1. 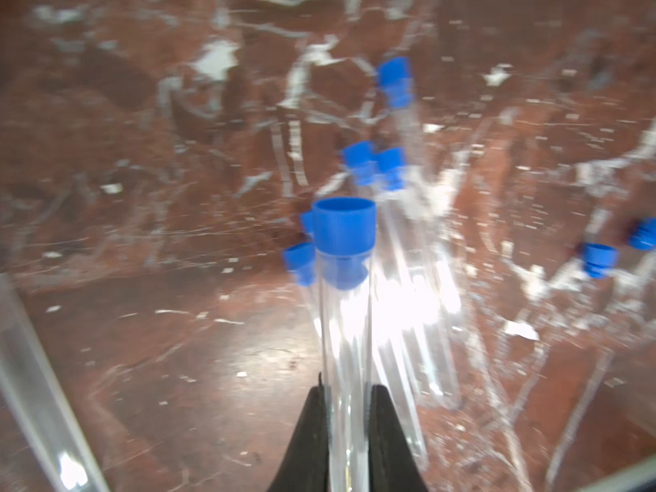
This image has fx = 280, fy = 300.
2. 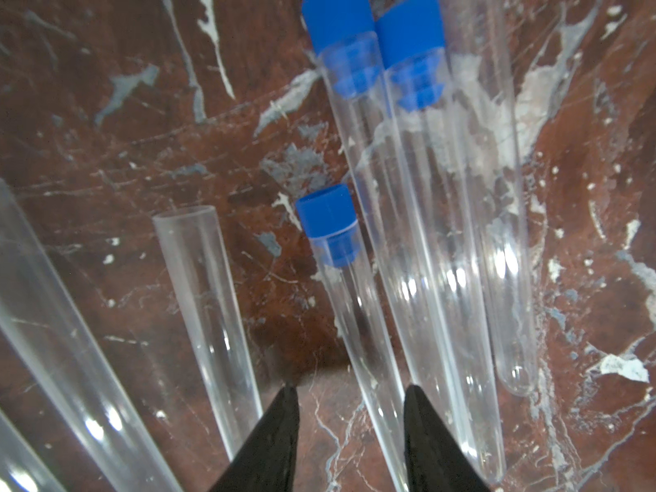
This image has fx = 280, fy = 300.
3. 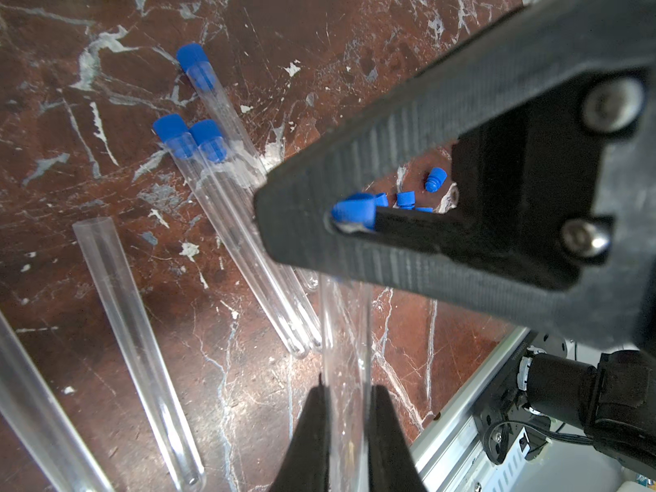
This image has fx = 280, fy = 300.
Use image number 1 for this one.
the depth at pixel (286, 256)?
14.8 cm.
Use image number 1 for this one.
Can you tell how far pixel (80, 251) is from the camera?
14.7 cm.
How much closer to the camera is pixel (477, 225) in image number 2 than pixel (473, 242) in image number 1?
8.5 cm.
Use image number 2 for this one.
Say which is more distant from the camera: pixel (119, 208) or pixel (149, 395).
Pixel (149, 395).
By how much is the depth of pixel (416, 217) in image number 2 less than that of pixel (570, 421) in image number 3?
18.0 cm.
